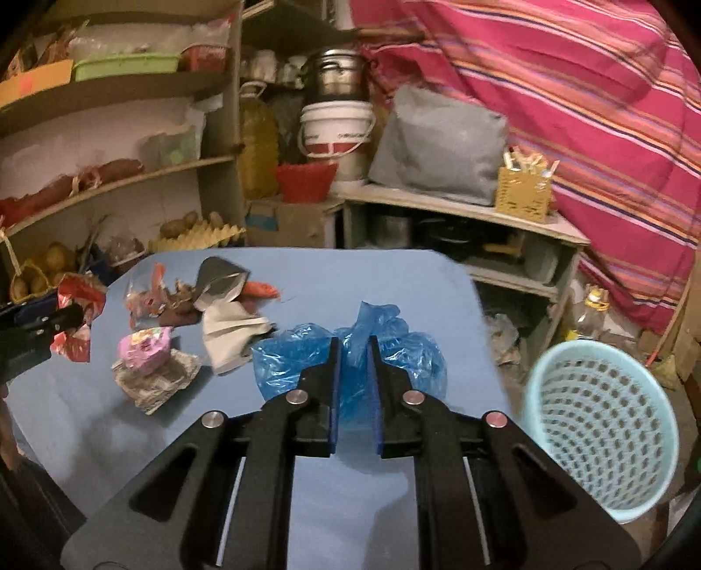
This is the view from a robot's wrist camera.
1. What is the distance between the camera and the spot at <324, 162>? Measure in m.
Maybe 0.976 m.
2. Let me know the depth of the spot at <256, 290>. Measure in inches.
15.6 in.
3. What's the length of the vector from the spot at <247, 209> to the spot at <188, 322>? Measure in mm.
Roughly 659 mm in a straight line.
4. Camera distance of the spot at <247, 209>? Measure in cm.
Roughly 89.8 cm from the viewpoint.
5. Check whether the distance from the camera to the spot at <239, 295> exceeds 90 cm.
No
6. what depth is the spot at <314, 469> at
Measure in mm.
169 mm from the camera.
